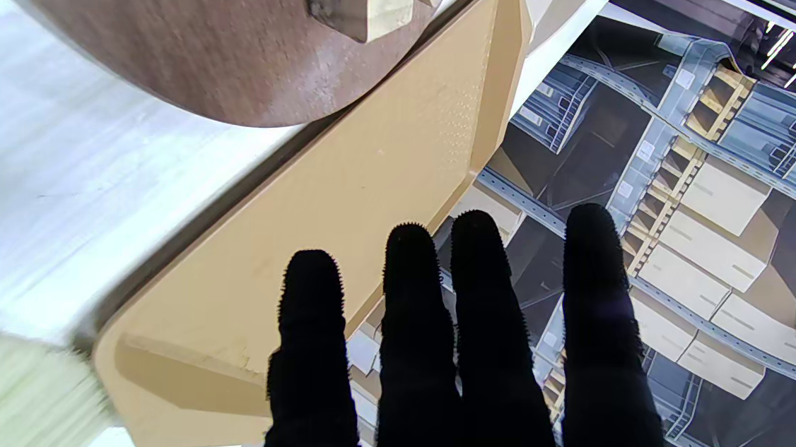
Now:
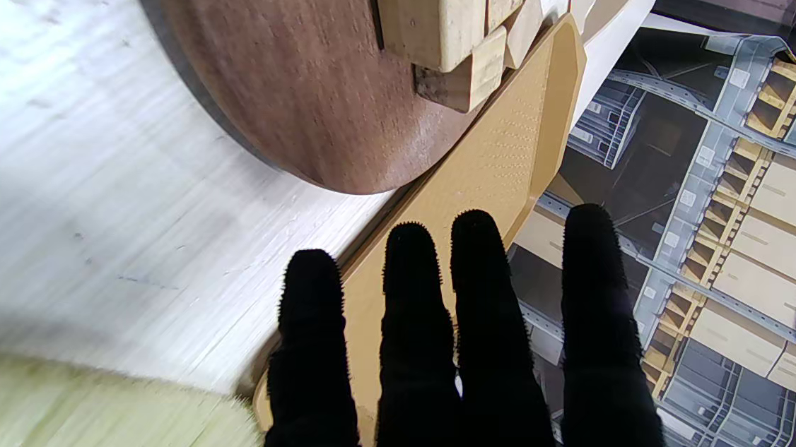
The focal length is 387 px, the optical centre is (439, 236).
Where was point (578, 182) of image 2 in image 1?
[523, 164]
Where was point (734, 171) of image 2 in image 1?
[670, 168]
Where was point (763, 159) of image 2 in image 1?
[697, 159]
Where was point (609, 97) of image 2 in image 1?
[561, 81]
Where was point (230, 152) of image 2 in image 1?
[32, 38]
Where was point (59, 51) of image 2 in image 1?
out of view
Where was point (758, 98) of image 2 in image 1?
[699, 100]
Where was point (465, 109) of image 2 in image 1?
[362, 38]
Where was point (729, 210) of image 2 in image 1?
[661, 204]
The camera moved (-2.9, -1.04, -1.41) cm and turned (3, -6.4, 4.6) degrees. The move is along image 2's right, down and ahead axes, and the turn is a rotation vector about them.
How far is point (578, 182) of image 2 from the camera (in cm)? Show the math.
Same point in image 1: (523, 164)
Lens distortion: small
Corrected for the turn = (523, 164) rotated by (-3, 6.4, -4.6) degrees = (563, 175)
Parallax in x = 563 − 578 = -15 px
Pixels from centre = 563 − 439 = 124 px
Depth = (focal length × move right − pixels from centre × move ahead) ÷ parallax = (387 × (-2.9) − 124 × (-1.41)) ÷ (-15) = (-1122.3 − (-174.84)) ÷ (-15) = -947.46 ÷ (-15) = 63.2 cm
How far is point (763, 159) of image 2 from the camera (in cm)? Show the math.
Same point in image 1: (697, 159)
Lens distortion: small
Corrected for the turn = (697, 159) rotated by (-3, 6.4, -4.6) degrees = (754, 151)
Parallax in x = 754 − 763 = -9 px, too small to triangulate
Depth by eye ≈ 57.1 cm
